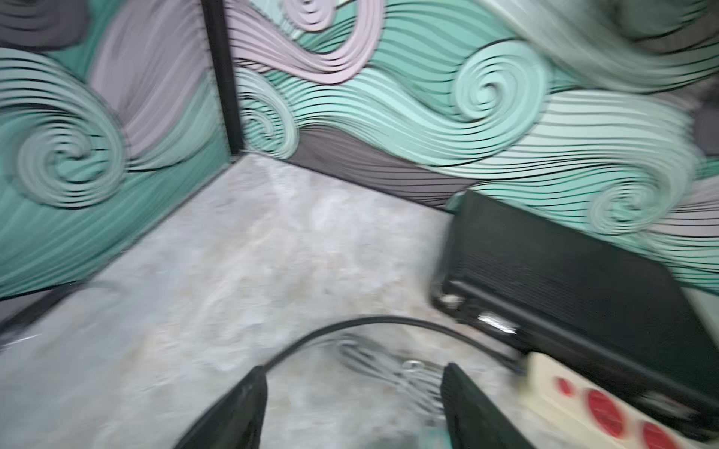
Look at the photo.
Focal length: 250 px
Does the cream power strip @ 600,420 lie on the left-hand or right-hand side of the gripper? right
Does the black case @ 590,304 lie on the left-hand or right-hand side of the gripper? right
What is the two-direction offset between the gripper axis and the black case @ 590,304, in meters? 0.265 to the right, then 0.110 down
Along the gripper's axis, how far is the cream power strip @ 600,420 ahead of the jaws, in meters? 0.070
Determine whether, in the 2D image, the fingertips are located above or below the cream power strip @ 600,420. Above
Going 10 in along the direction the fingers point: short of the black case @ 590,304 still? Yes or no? No
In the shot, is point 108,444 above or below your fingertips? Below
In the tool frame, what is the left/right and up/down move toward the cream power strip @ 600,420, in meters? 0.228 to the right, then 0.164 down
